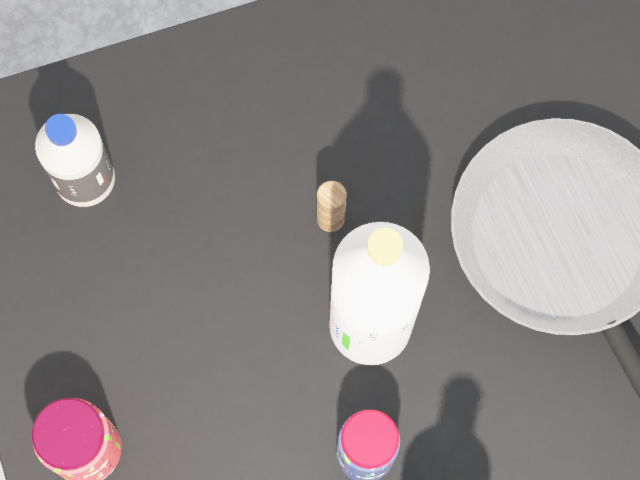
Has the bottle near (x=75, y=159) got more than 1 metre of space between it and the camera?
Yes
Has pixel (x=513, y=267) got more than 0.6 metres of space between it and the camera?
Yes
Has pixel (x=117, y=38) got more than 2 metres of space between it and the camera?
Yes
